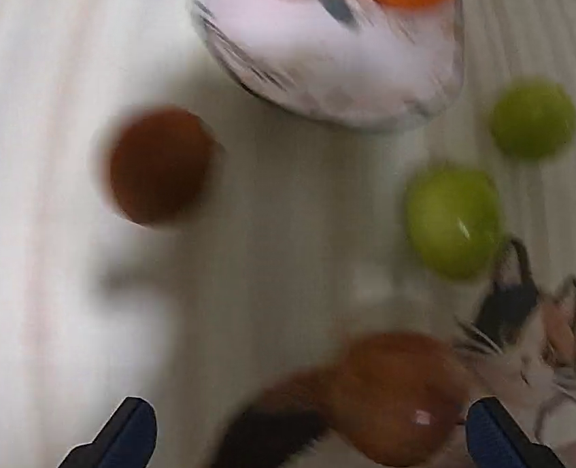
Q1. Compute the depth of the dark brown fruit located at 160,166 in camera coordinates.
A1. 16.2 cm

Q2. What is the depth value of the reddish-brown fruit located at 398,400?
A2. 16.1 cm

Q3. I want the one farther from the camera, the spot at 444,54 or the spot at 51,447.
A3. The spot at 444,54

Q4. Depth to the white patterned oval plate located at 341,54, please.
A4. 23.3 cm

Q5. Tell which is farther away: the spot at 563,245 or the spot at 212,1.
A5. The spot at 563,245

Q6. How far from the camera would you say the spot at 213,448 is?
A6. 19.1 cm

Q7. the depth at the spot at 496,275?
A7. 23.5 cm

